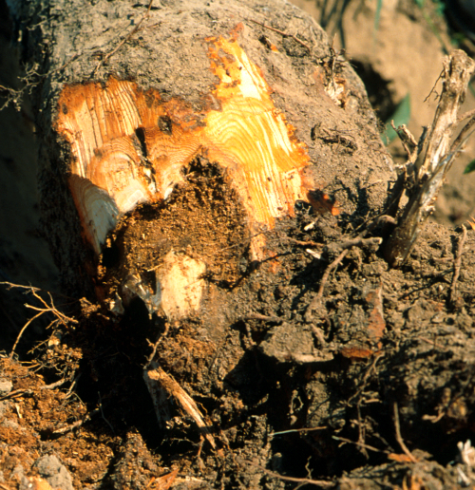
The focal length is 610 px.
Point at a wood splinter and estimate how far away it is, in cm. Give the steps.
Pixel: (178, 394)
Endpoints: (145, 368), (215, 448)
Size in pixels = √((215 − 145)² + (448 − 368)²) = 106 px
Real size ≈ 8.8 cm
Distance = focal length × real size ÷ size in pixels = 610 × 8.8 ÷ 106 = 50.6 cm
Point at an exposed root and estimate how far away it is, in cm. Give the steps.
Pixel: (335, 264)
Endpoints: (305, 320), (366, 230)
Size in pixels = √((366 − 305)² + (320 − 230)²) = 109 px
Real size ≈ 8.7 cm
Distance = focal length × real size ÷ size in pixels = 610 × 8.7 ÷ 109 = 48.7 cm
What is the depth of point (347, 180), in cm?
53.7
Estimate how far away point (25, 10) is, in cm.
70.2
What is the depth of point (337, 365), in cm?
46.3
